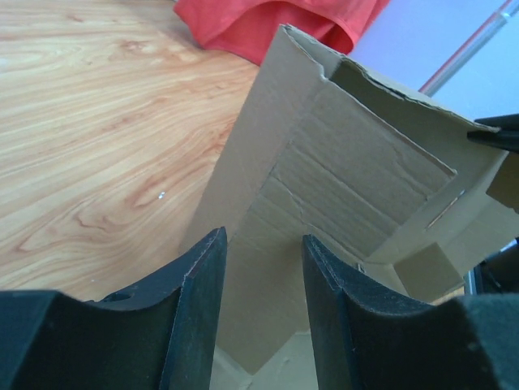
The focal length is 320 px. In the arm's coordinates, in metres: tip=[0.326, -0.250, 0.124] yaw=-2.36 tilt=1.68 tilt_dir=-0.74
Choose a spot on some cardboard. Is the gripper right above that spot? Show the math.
Cardboard: pixel (339, 154)
Spot straight below the gripper: (251, 252)
Offset right in the picture ≈ 0.010 m
Offset up in the picture ≈ 0.010 m
Picture right, in the arm's axes = (cos(yaw), sin(yaw)) = (cos(-2.36), sin(-2.36)) = (-0.710, -0.704)
Picture up, in the arm's axes = (-sin(yaw), cos(yaw)) = (0.704, -0.710)
Move = offset right × picture right + offset up × picture up = 0.010 × (-0.710, -0.704) + 0.010 × (0.704, -0.710) = (0.000, -0.014) m
Target = tip + move = (0.326, -0.250) + (0.000, -0.014) = (0.326, -0.264) m
Distance to move = √(0.000² + (-0.014)²) = 0.014 m
Lined up (within 0.02 m)? 0.014 < 0.02, so yes
